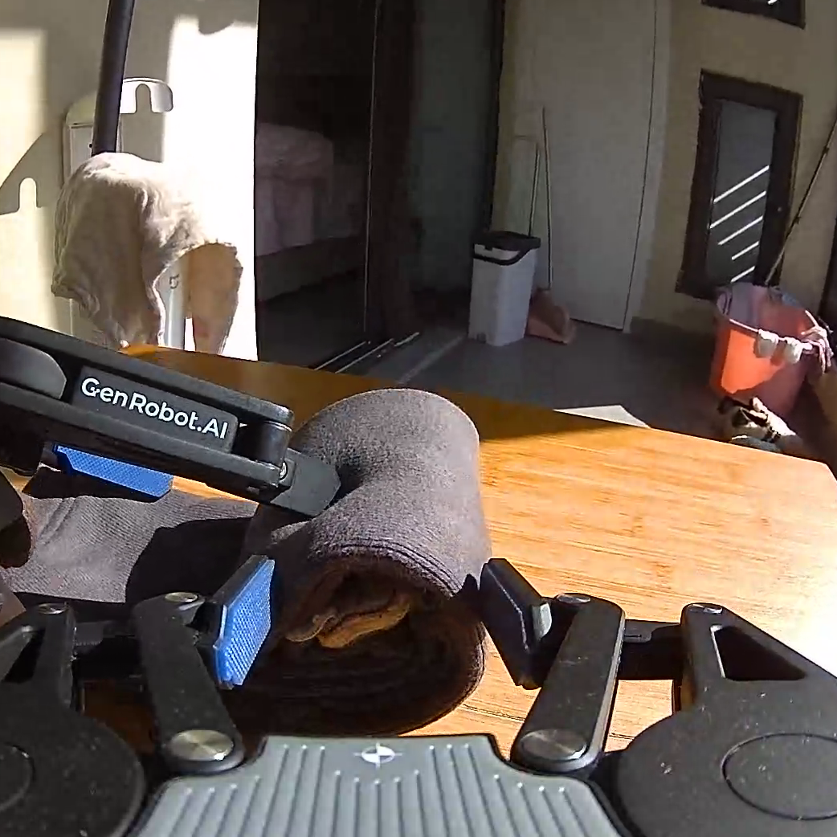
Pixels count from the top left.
(1) Turning the photo upside down by spinning it 180 degrees, on which side would the stand at pixel 118,42 appear, left or right?
Solution: Right.
(2) Which half of the photo could you skip when looking for the part of the orange bucket at pixel 762,357, right or left?
Solution: Left.
